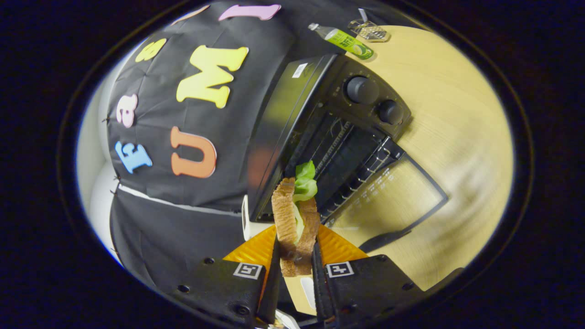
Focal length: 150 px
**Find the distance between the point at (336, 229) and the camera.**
roughly 31.0 cm

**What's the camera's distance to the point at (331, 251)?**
roughly 8.1 cm

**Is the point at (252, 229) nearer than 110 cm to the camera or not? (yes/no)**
yes

